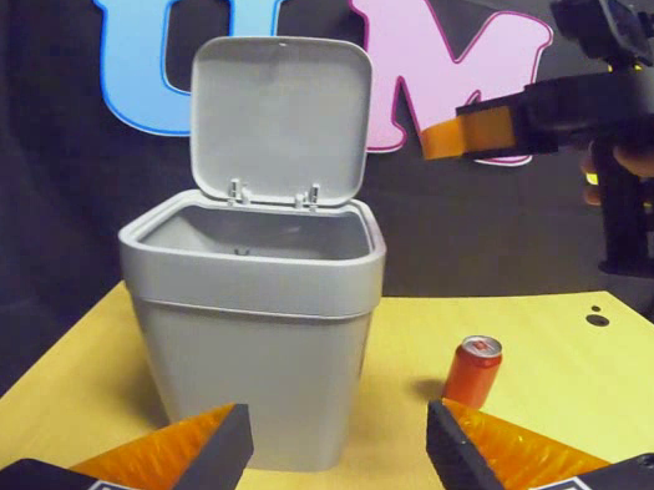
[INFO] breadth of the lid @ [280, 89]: 18.8 cm
